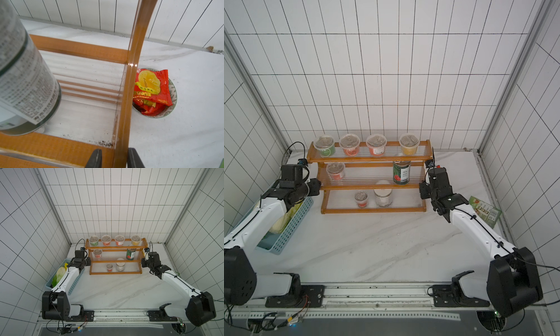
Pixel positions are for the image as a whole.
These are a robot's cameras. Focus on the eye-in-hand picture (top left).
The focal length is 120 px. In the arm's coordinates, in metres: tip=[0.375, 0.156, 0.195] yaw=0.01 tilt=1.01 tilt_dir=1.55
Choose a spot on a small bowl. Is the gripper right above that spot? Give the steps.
Small bowl: at (174, 100)
Spot straight below the gripper: (114, 154)
Offset right in the image ≈ 0.142 m
Offset up in the image ≈ 0.113 m
Image right, in the arm's axes = (cos(yaw), sin(yaw)) = (cos(0.01), sin(0.01)) = (1.000, 0.010)
Image up, in the arm's axes = (-sin(yaw), cos(yaw)) = (-0.010, 1.000)
Move = offset right × image right + offset up × image up = 0.142 × (1.000, 0.010) + 0.113 × (-0.010, 1.000) = (0.141, 0.114) m
Goal = tip + move = (0.375, 0.156) + (0.141, 0.114) = (0.516, 0.270) m
Length of the move = √(0.141² + 0.114²) = 0.181 m
Lined up (within 0.02 m)? 0.181 ≥ 0.02, so no
